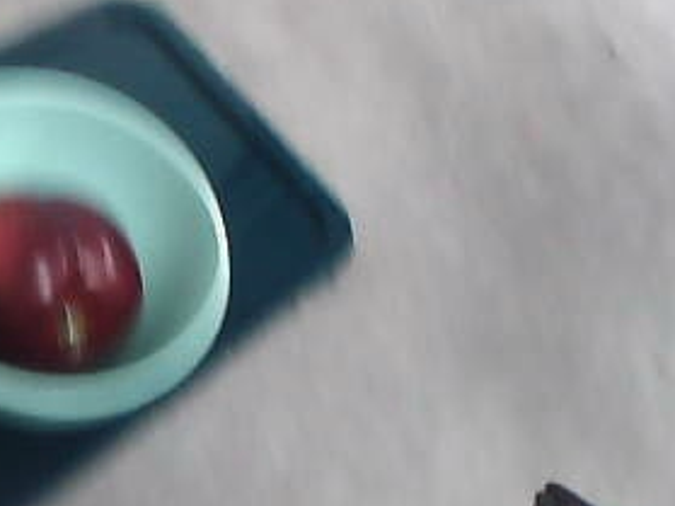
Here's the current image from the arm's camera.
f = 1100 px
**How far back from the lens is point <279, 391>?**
436 mm

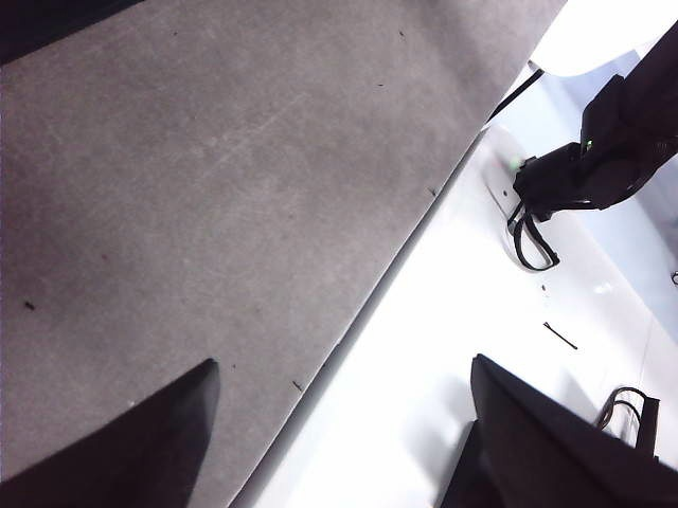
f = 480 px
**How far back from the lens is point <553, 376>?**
475 mm

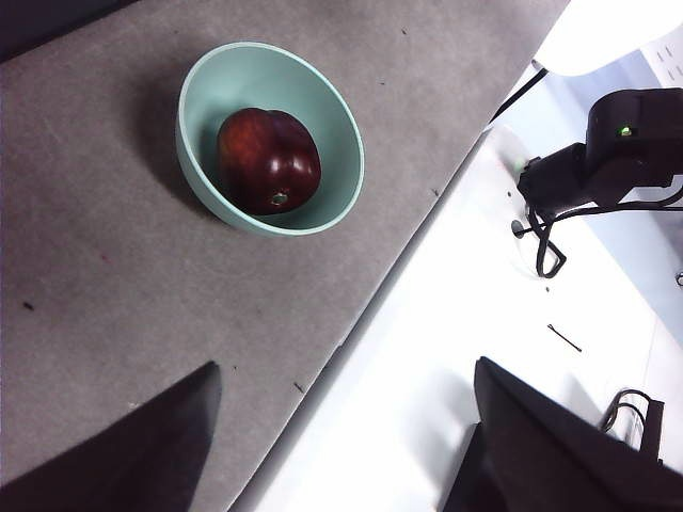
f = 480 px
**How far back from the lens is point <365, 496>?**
324 mm

